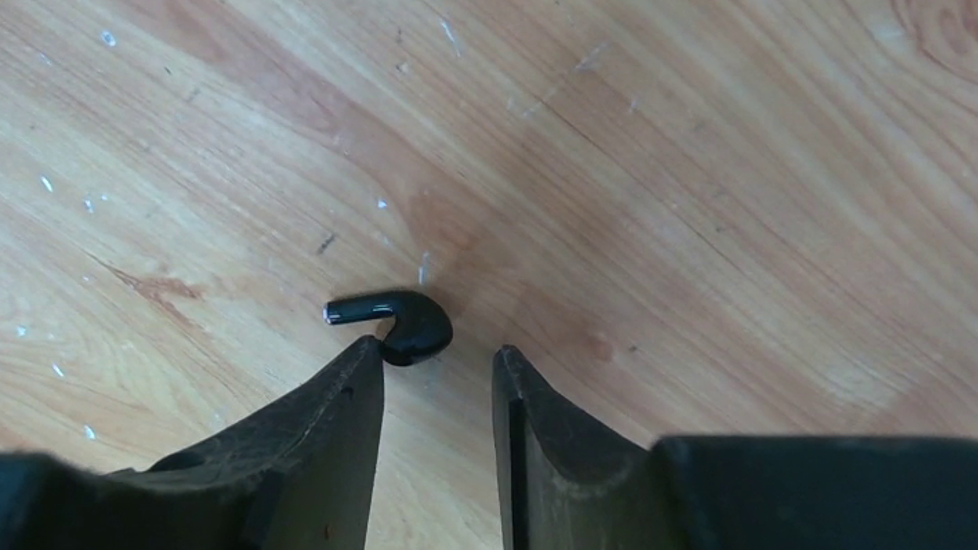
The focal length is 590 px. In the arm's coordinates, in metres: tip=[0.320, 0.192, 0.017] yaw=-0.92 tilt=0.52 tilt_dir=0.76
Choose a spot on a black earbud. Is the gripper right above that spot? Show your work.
Black earbud: at (419, 337)
Going straight down, the gripper lands at: (435, 351)
Error right in the picture ≈ -0.004 m
Error up in the picture ≈ 0.005 m
Picture right, in the arm's axes = (cos(yaw), sin(yaw)) = (cos(-0.92), sin(-0.92)) = (0.606, -0.796)
Picture up, in the arm's axes = (-sin(yaw), cos(yaw)) = (0.796, 0.606)
Move = error right × picture right + error up × picture up = -0.004 × (0.606, -0.796) + 0.005 × (0.796, 0.606) = (0.002, 0.006) m
Goal = tip + move = (0.320, 0.192) + (0.002, 0.006) = (0.322, 0.198) m
Length of the move = √(0.002² + 0.006²) = 0.006 m
Lined up (within 0.02 m)? 0.006 < 0.02, so yes
